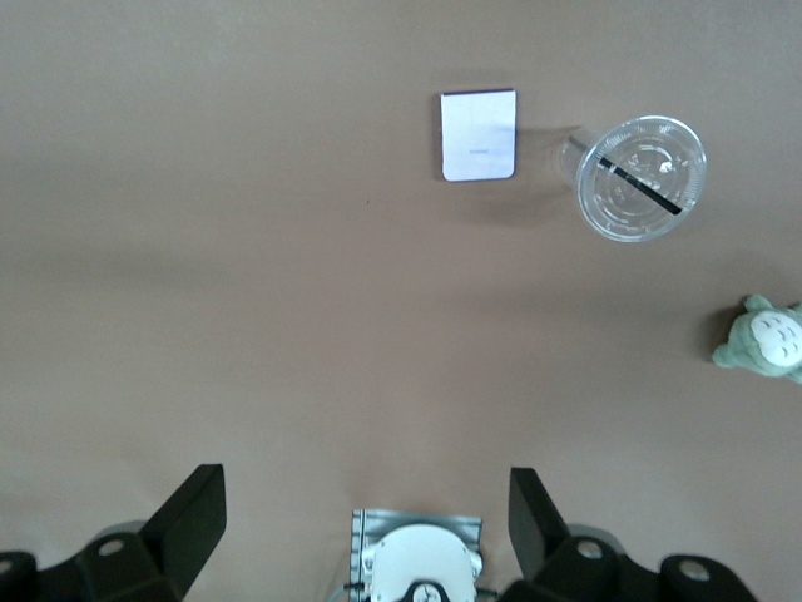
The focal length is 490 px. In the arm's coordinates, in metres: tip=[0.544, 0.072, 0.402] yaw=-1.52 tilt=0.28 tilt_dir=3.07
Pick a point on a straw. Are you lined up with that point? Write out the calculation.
Straw: pixel (605, 162)
Spot straight below the gripper: (402, 215)
Offset right in the picture ≈ 0.164 m
Offset up in the picture ≈ 0.072 m
Picture right, in the arm's axes = (cos(yaw), sin(yaw)) = (cos(-1.52), sin(-1.52)) = (0.051, -0.999)
Picture up, in the arm's axes = (-sin(yaw), cos(yaw)) = (0.999, 0.051)
Move = offset right · picture right + offset up · picture up = 0.164 · (0.051, -0.999) + 0.072 · (0.999, 0.051) = (0.080, -0.160) m
Goal = tip + move = (0.544, 0.072) + (0.080, -0.160) = (0.624, -0.088) m
Length of the move = √(0.080² + (-0.160)²) = 0.179 m
Lined up (within 0.02 m)? 0.179 ≥ 0.02, so no
